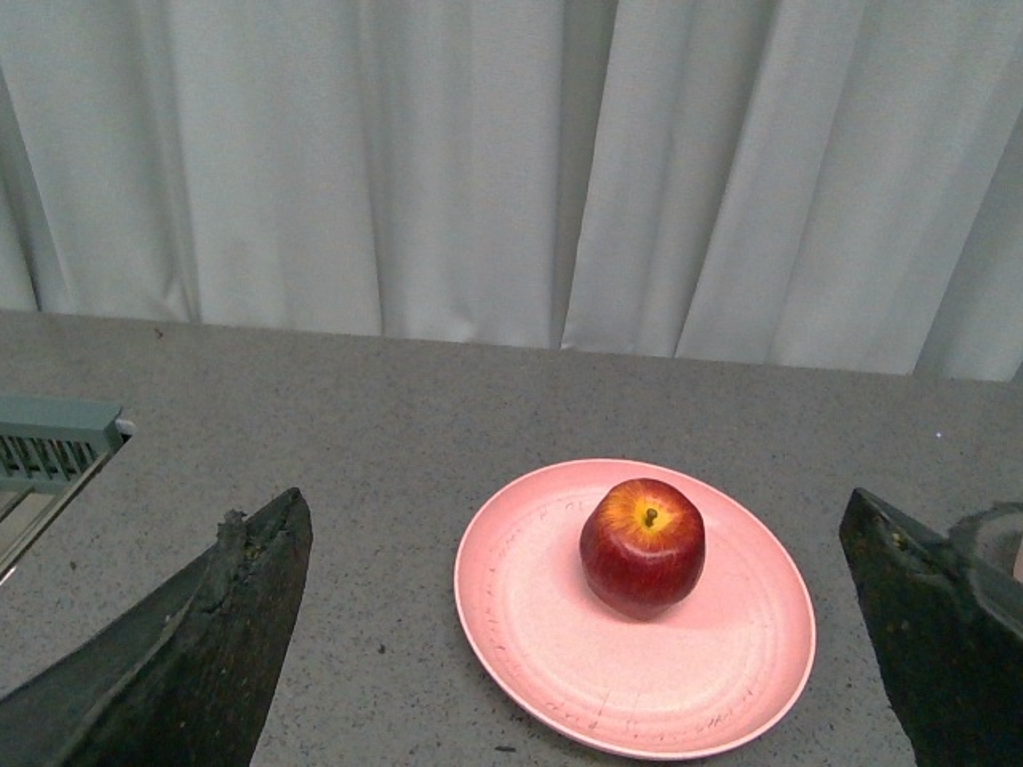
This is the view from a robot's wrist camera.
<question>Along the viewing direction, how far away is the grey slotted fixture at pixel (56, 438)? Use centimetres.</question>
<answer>approx. 57.2 cm</answer>
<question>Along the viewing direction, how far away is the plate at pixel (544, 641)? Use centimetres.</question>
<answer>approx. 39.5 cm</answer>
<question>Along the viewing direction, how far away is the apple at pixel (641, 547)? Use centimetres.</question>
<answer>approx. 37.9 cm</answer>
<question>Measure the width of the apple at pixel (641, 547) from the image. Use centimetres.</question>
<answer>approx. 7.5 cm</answer>
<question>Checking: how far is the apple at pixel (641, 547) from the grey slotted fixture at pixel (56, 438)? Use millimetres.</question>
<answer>approx. 528 mm</answer>
